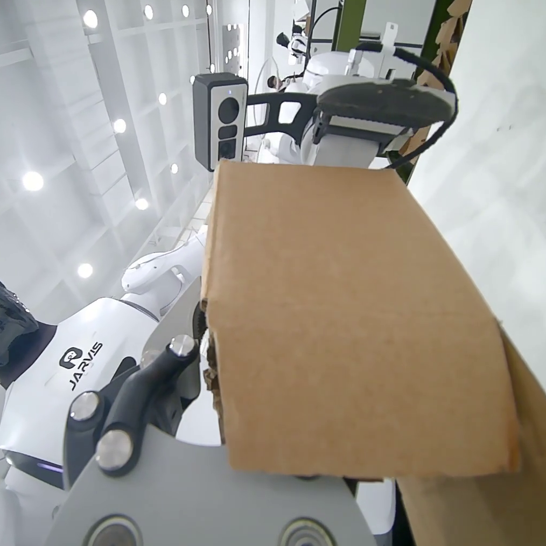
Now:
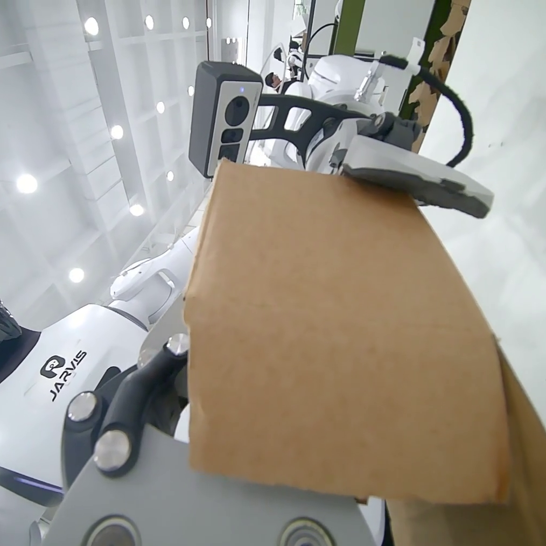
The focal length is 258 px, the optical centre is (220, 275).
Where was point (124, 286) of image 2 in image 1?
[138, 280]
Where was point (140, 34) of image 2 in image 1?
[139, 25]
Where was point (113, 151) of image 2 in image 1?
[117, 145]
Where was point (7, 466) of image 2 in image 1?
[30, 453]
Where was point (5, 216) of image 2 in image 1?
[13, 214]
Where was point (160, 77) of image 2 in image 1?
[161, 68]
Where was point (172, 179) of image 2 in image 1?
[176, 172]
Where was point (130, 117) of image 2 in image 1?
[132, 110]
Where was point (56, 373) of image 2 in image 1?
[74, 364]
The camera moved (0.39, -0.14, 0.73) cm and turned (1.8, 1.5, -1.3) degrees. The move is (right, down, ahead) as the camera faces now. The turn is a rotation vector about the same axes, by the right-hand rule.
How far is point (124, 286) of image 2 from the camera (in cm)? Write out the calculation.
In image 1: (138, 280)
Lens distortion: small
With the camera's turn undone = (138, 280) rotated by (-1.8, -1.5, 1.3) degrees = (130, 286)
Disparity in x = 130 − 124 = 6 px, too small to triangulate
Depth ≈ 54.6 cm
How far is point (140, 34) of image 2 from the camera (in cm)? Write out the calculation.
In image 1: (139, 25)
Lens distortion: too large to triangulate
Depth ≈ 451.1 cm
